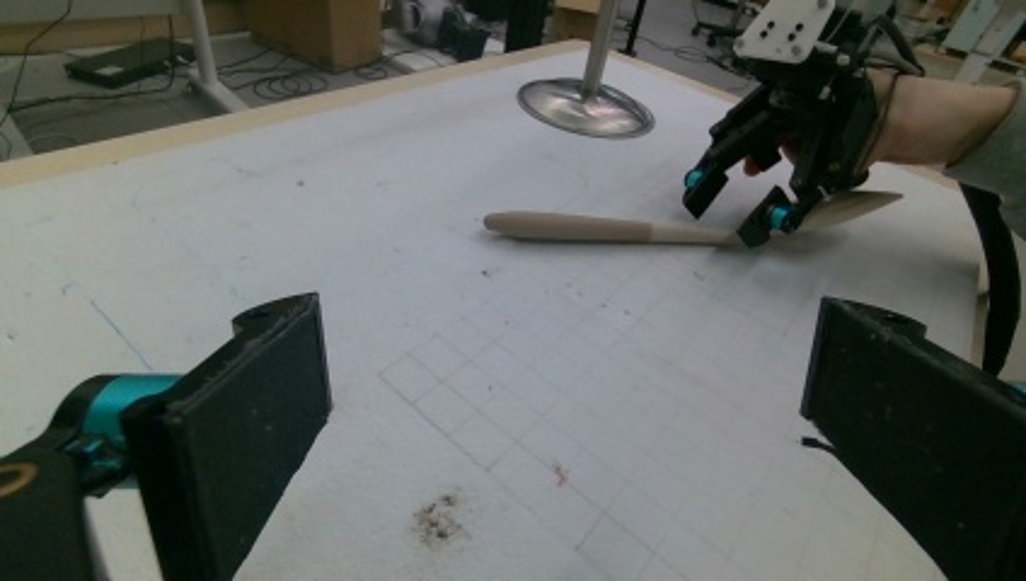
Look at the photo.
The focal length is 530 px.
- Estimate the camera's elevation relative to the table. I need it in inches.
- 7.8 inches
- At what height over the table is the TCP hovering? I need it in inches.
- 4.9 inches
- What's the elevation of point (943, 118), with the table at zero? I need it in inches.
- 4.4 inches
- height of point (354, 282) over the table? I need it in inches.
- 0.0 inches
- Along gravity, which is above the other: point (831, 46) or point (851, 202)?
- Point (831, 46)
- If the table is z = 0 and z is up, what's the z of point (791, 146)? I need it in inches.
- 2.7 inches
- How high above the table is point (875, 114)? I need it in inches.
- 4.2 inches
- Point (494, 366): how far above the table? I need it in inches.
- 0.0 inches
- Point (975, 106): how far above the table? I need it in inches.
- 4.7 inches
